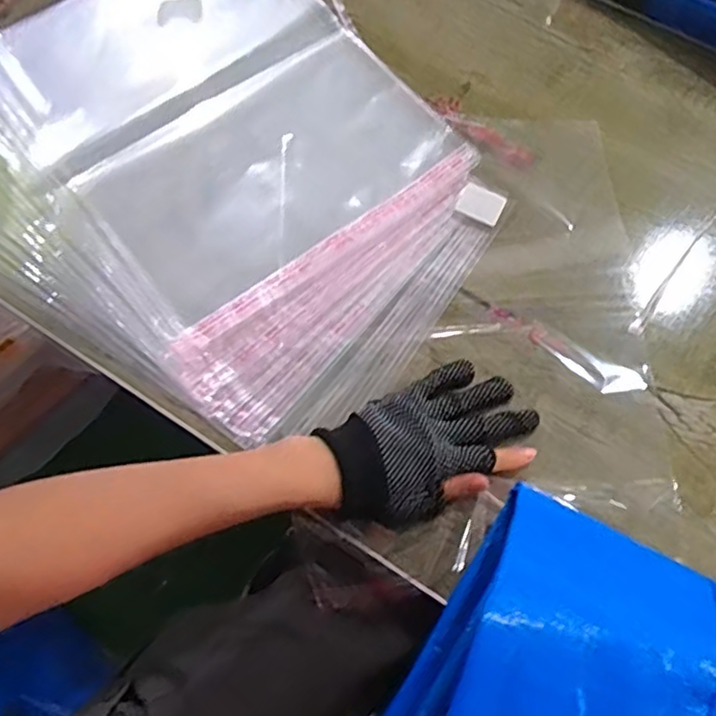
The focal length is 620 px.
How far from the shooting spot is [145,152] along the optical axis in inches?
24.60

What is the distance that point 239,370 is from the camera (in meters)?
0.52

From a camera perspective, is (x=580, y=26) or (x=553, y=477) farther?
(x=580, y=26)

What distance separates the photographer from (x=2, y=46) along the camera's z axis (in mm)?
717

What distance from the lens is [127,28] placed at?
0.69 meters

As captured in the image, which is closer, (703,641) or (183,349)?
(703,641)

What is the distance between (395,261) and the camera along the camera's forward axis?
544mm

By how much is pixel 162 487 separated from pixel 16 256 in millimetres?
334

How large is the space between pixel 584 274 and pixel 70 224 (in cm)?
45.7

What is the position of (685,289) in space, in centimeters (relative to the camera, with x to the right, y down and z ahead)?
(27.9, -5.8, 49.6)

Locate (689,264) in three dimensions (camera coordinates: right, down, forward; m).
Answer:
(0.288, -0.081, 0.506)

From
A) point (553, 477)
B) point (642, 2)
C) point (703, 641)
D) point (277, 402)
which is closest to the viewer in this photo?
point (703, 641)

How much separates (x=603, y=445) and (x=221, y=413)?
300 mm

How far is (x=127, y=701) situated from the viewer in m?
0.48

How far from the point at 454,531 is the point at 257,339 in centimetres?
22.3

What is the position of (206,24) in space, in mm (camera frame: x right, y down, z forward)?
(-149, -341, 684)

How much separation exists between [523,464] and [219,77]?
1.588ft

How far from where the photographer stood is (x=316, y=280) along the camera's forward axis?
0.54 metres

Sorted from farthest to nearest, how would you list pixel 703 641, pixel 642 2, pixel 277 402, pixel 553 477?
1. pixel 642 2
2. pixel 277 402
3. pixel 553 477
4. pixel 703 641

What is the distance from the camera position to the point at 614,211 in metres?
0.54

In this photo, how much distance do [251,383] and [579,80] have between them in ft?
1.42

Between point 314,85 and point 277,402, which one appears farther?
point 314,85

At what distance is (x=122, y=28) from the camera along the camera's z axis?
69.3 centimetres
